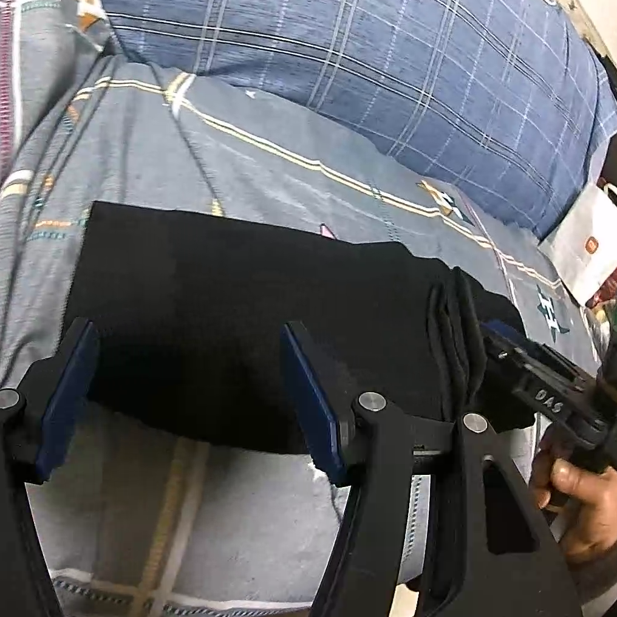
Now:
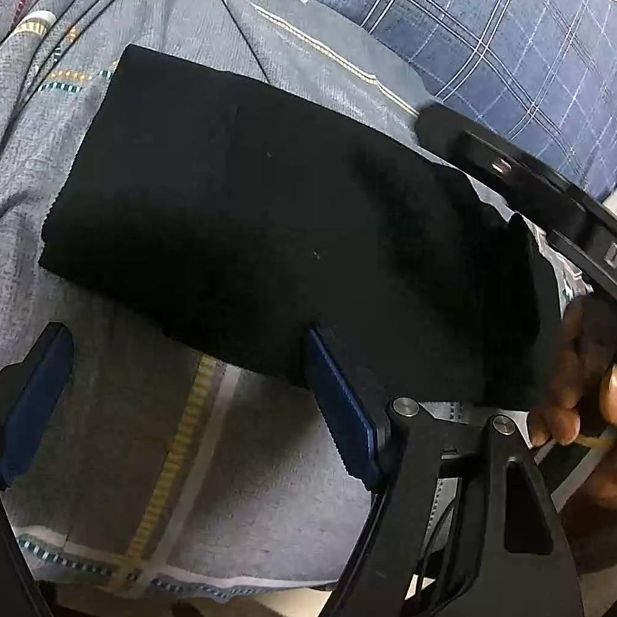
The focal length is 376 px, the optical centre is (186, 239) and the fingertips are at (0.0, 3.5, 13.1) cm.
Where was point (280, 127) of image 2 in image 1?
[227, 244]
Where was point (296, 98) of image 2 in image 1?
[237, 220]
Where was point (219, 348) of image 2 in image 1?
[199, 428]
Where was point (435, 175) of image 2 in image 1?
[367, 255]
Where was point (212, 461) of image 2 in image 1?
[196, 514]
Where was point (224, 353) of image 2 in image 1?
[203, 432]
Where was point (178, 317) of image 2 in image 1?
[163, 408]
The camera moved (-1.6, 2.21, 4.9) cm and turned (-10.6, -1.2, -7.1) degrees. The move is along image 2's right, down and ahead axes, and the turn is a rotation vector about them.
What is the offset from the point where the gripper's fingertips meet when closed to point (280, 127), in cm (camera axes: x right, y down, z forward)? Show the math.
Same point in image 1: (227, 244)
Lens distortion: too large to triangulate
Depth by eye ≈ 15.7 cm
Right of the camera ≈ 4.2 cm
Down from the camera ≈ -4.9 cm
From the fingertips = (right, down, depth) − fingertips = (4.2, -4.9, 15.7) − (0.0, 3.5, 13.1) = (4.2, -8.4, 2.6) cm
Between the fingers? no
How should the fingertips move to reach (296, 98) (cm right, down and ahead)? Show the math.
Same point in image 1: (237, 220)
Lens distortion: too large to triangulate
Depth by eye ≈ 16.9 cm
Right of the camera ≈ 5.4 cm
Down from the camera ≈ -6.9 cm
From the fingertips = (right, down, depth) − fingertips = (5.4, -6.9, 16.9) − (0.0, 3.5, 13.1) = (5.4, -10.4, 3.8) cm
Between the fingers? no
